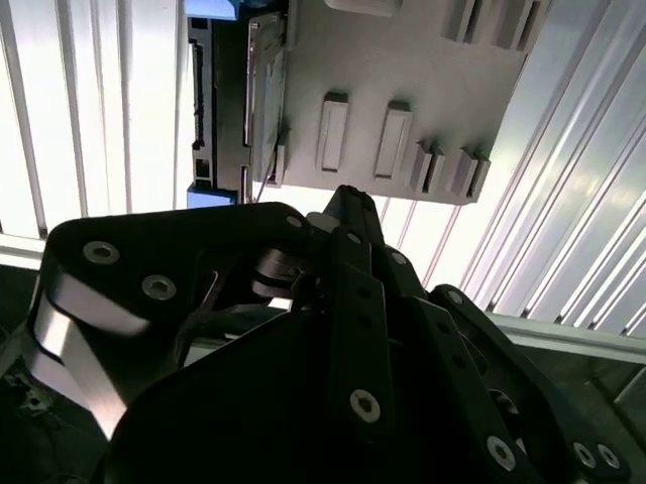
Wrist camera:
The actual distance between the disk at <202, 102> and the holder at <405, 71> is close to 18 cm.
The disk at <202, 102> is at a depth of 15 cm.
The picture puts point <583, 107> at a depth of 30 cm.
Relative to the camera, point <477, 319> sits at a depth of 12 cm.
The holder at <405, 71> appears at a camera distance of 28 cm.
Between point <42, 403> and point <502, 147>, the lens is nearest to point <502, 147>.
